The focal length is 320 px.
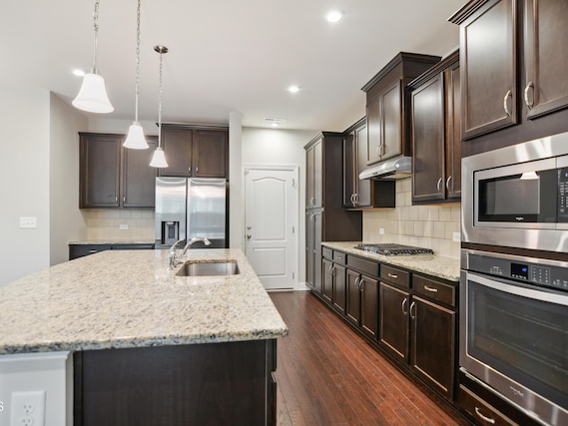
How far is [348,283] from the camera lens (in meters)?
3.56

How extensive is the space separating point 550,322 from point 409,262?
3.79ft

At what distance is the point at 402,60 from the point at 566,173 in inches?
77.9

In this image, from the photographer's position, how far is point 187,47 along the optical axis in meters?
2.78

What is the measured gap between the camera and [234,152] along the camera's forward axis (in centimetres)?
450

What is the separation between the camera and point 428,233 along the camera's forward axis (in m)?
3.12

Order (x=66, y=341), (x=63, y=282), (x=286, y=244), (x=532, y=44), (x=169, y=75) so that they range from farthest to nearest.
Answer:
(x=286, y=244) → (x=169, y=75) → (x=63, y=282) → (x=532, y=44) → (x=66, y=341)

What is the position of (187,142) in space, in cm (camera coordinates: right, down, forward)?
(-139, -102, 462)

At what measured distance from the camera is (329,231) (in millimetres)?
4491

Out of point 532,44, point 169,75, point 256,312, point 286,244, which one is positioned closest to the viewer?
point 256,312

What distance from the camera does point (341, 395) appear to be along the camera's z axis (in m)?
2.24

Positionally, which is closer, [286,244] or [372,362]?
[372,362]

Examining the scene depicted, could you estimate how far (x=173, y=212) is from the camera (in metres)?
4.33

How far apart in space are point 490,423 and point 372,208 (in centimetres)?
241

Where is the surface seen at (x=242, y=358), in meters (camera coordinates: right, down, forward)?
(-0.14, 0.49, 1.08)

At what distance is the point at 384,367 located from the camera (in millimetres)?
2631

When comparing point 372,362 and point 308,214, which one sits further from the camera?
point 308,214

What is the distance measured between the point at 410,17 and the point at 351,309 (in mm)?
2751

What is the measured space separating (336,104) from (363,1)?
2007mm

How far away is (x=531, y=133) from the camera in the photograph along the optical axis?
141cm

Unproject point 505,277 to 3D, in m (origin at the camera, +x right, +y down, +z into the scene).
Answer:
(1.06, 0.31, 1.50)

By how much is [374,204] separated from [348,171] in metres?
0.88

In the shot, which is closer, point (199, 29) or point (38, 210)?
point (199, 29)
